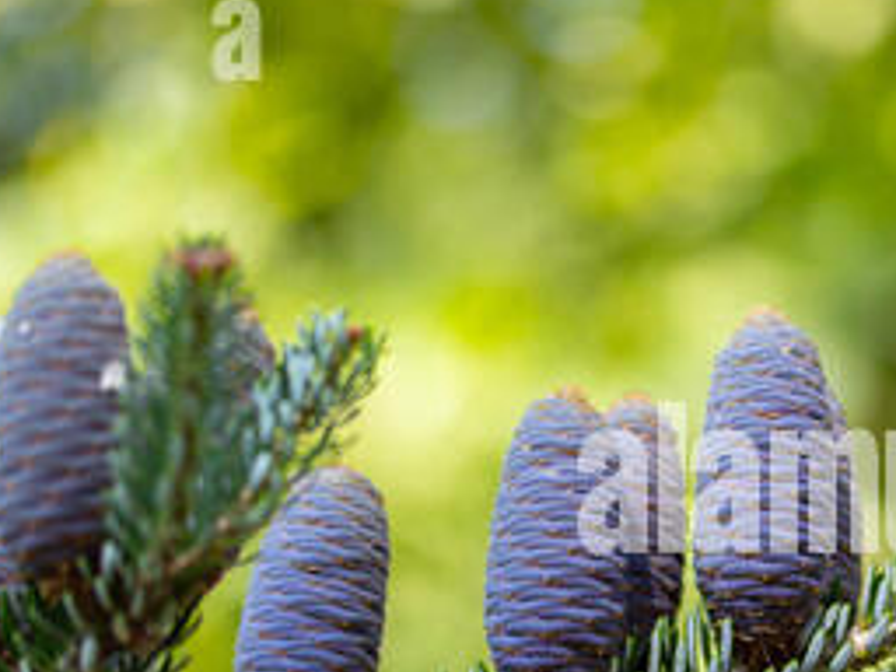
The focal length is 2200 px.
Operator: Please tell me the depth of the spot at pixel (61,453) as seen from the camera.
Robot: 13.0 inches
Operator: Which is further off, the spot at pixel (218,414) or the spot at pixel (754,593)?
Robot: the spot at pixel (754,593)
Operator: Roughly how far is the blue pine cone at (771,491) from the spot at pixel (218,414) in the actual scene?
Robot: 4.2 inches
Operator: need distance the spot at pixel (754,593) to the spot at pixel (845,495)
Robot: 1.0 inches
